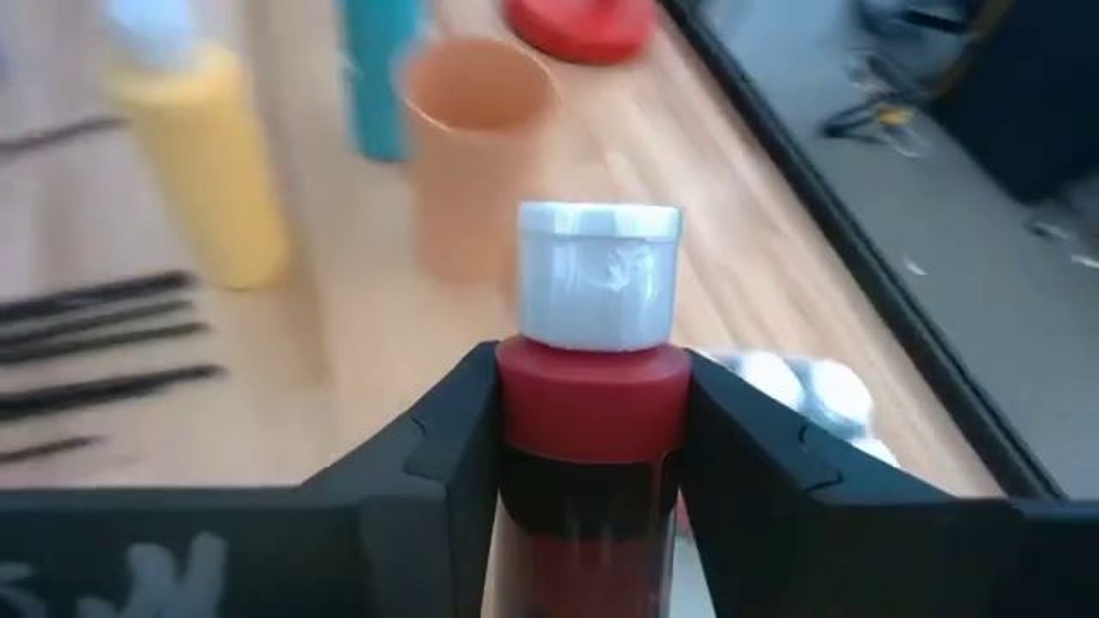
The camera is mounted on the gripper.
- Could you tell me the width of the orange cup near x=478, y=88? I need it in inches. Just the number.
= 2.5
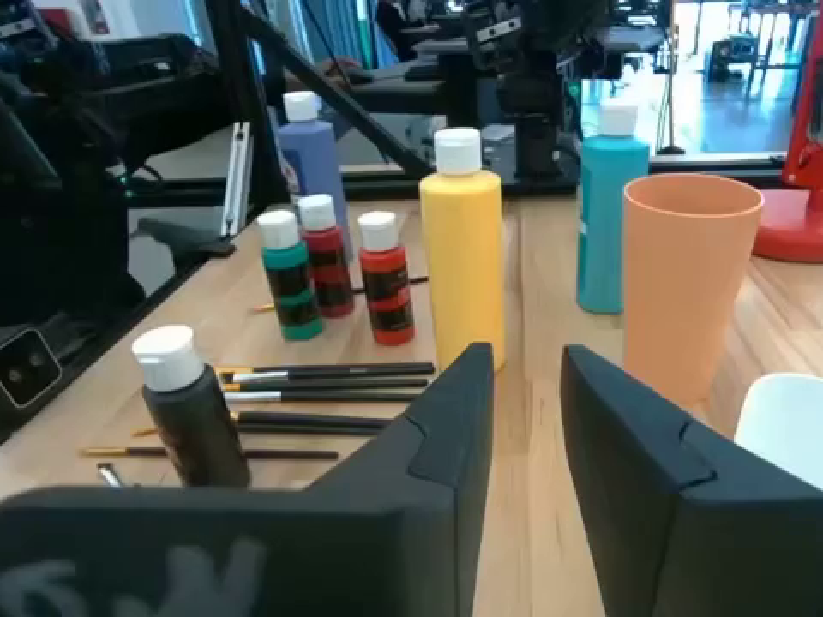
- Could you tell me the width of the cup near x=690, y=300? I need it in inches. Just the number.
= 2.5
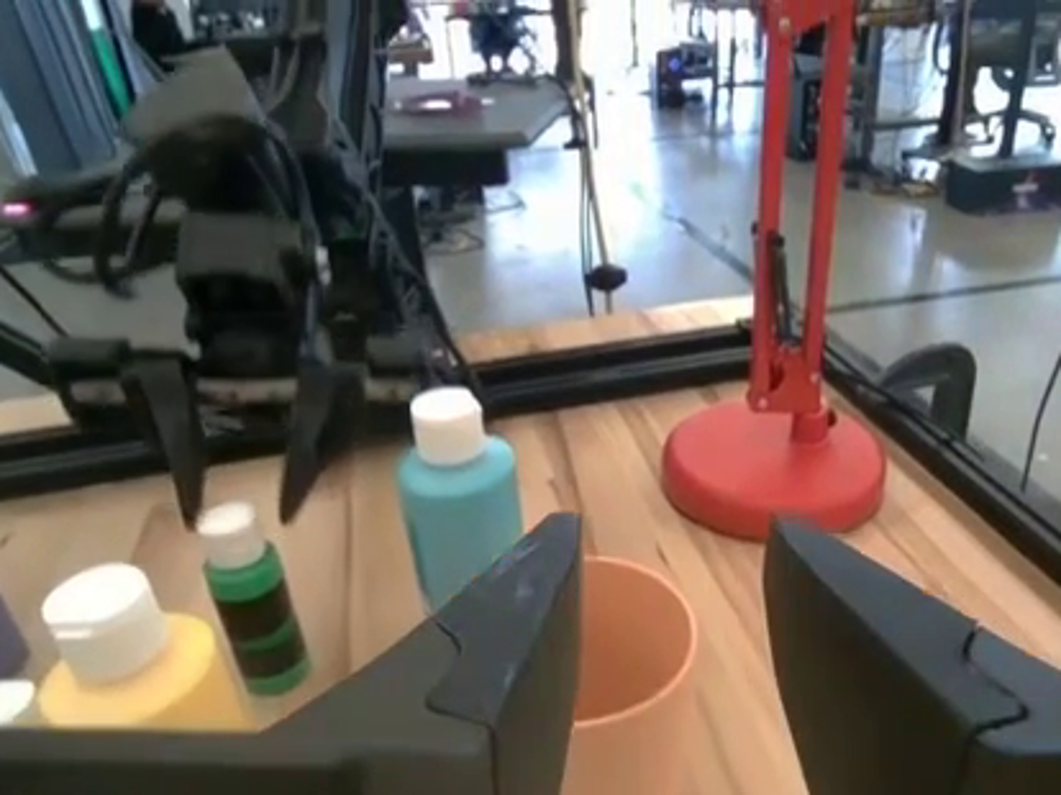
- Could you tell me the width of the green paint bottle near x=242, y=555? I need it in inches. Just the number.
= 1.3
